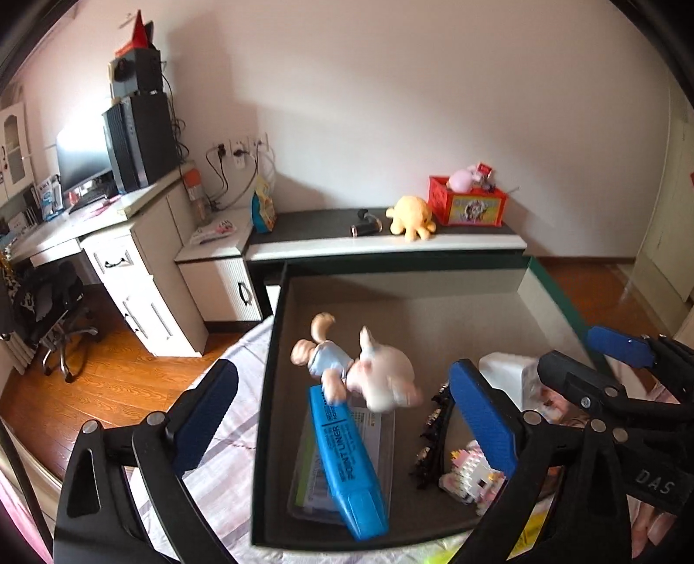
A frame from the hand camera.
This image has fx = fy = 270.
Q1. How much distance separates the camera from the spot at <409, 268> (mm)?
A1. 257 mm from the camera.

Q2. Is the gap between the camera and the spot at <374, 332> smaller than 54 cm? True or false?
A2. True.

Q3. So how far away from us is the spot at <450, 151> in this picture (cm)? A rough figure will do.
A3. It's about 107 cm away.

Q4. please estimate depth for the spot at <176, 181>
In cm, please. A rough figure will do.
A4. It's 87 cm away.

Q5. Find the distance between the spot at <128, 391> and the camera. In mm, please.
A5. Maybe 840 mm.

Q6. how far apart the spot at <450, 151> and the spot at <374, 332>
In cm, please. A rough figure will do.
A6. Around 114 cm, point to point.

